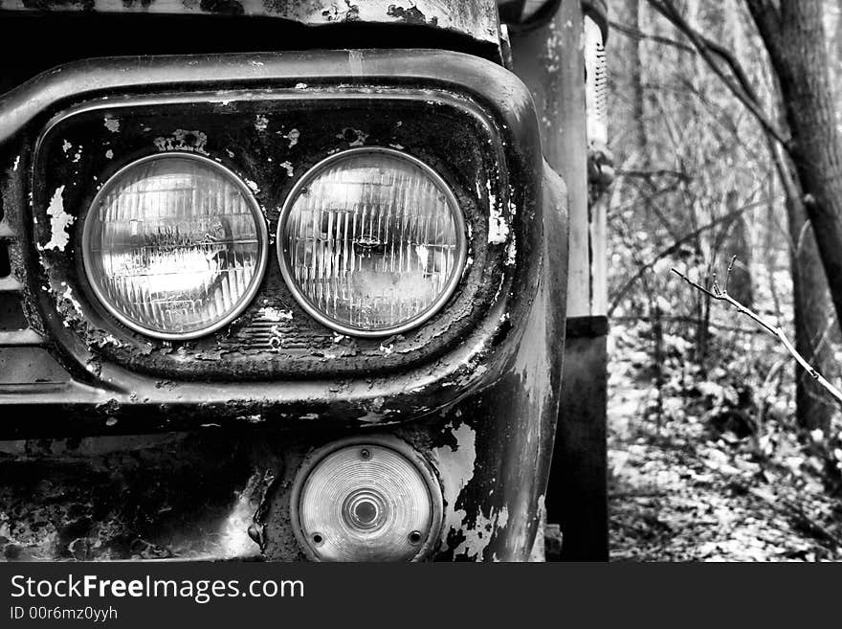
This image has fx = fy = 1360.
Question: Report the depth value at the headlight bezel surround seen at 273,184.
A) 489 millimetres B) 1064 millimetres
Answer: B

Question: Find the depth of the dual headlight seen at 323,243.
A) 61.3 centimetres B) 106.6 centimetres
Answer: B

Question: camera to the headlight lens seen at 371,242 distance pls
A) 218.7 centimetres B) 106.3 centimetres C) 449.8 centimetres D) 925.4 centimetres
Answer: B

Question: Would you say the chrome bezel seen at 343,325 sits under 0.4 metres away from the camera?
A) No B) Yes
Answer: A

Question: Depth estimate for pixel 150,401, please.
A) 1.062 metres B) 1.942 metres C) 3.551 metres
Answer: A

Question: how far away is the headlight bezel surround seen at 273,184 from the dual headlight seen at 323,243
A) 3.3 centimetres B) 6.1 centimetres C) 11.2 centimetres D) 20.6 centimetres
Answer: B

